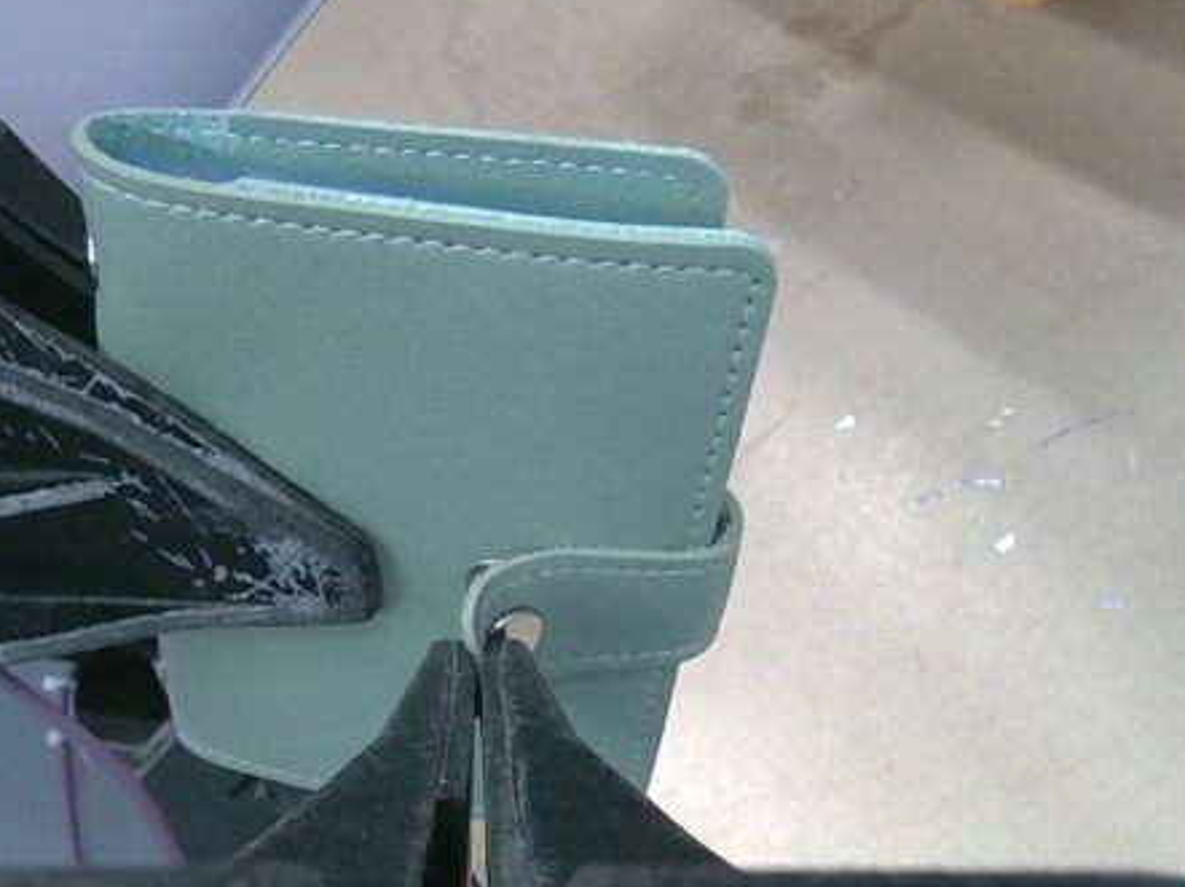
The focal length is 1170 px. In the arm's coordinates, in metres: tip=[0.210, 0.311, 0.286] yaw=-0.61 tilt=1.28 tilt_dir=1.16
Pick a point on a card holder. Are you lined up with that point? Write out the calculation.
Card holder: pixel (449, 309)
Spot straight below the gripper: (966, 822)
Error right in the image ≈ 0.017 m (as if seen from straight overhead; perspective puts the point's pixel left of the landing spot)
Error up in the image ≈ 0.031 m
Image right, in the arm's axes = (cos(yaw), sin(yaw)) = (cos(-0.61), sin(-0.61)) = (0.820, -0.573)
Image up, in the arm's axes = (-sin(yaw), cos(yaw)) = (0.573, 0.820)
Move = error right × image right + error up × image up = 0.017 × (0.820, -0.573) + 0.031 × (0.573, 0.820) = (0.032, 0.016) m
Target = tip + move = (0.210, 0.311) + (0.032, 0.016) = (0.242, 0.327) m
Distance to move = √(0.032² + 0.016²) = 0.036 m
Lined up (within 0.02 m)? 0.036 ≥ 0.02, so no
